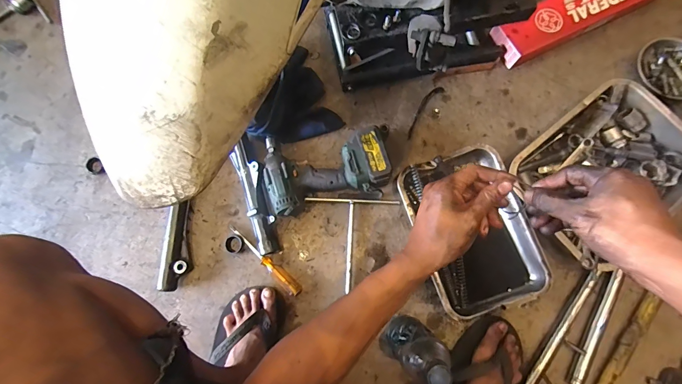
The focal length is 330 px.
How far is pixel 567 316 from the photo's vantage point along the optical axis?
0.613 metres

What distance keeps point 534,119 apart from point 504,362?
50.4cm

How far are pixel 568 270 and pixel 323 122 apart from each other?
0.579 meters

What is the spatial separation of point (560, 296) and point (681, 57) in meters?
0.614

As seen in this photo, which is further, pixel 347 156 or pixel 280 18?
pixel 347 156

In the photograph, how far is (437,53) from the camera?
0.525 metres

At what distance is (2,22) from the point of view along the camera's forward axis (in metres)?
0.733

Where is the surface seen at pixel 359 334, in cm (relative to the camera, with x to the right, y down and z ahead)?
(2.0, 15.1, 34.6)

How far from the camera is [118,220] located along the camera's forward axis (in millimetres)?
689

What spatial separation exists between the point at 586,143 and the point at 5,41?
50.69 inches

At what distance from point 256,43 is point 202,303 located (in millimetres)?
645

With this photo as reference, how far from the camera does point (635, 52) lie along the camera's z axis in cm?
76.5

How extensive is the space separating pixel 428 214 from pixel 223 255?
481mm

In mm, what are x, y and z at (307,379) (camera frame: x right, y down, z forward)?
(-35, 193, 337)

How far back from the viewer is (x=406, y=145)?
0.714 m

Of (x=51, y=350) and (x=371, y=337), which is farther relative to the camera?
(x=371, y=337)

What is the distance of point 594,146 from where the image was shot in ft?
2.221

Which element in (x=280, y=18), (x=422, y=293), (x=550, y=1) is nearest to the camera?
(x=280, y=18)

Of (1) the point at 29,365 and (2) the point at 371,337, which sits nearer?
(1) the point at 29,365

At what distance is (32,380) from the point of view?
0.229 m

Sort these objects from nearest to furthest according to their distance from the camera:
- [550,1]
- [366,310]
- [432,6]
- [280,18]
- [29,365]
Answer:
[280,18] → [29,365] → [366,310] → [432,6] → [550,1]

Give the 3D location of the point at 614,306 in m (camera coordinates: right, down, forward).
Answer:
(0.513, 0.215, 0.613)

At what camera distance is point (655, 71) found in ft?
2.380
